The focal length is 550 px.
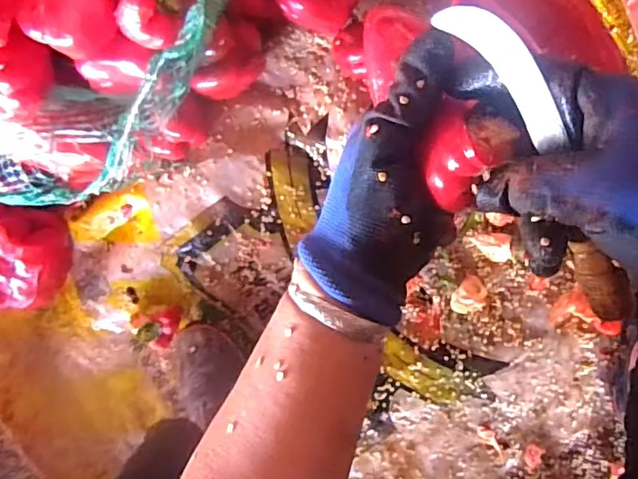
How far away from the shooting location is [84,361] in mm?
727

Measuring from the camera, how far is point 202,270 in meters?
0.673

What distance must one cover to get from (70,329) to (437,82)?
2.007 feet

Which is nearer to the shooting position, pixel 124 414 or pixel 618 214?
pixel 618 214

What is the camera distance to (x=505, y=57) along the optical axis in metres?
0.242

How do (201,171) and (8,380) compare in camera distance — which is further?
(8,380)

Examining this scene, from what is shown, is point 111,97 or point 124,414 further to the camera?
point 124,414

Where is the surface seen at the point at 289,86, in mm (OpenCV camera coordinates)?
(-29, -177, 630)

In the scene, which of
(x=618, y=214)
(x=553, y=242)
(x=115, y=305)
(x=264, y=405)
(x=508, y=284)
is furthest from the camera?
(x=115, y=305)

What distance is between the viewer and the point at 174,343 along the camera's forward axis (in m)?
0.690

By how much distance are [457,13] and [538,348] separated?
1.403 ft

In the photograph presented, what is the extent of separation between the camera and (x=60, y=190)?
61.5 cm

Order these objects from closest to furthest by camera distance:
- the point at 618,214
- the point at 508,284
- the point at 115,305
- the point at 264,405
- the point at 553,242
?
the point at 618,214 → the point at 553,242 → the point at 264,405 → the point at 508,284 → the point at 115,305

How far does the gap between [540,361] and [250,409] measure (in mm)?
384

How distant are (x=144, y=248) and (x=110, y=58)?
22.6 centimetres

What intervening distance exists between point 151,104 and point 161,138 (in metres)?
0.097

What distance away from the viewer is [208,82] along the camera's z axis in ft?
1.889

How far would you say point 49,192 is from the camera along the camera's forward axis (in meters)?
0.616

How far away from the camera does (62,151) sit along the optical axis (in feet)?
1.905

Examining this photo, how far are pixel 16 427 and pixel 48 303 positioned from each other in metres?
0.151

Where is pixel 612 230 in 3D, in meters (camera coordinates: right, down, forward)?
(0.129, -0.004, 0.222)

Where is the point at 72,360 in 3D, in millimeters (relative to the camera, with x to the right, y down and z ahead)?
(-285, 141, 731)

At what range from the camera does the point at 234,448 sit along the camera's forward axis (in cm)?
29.4
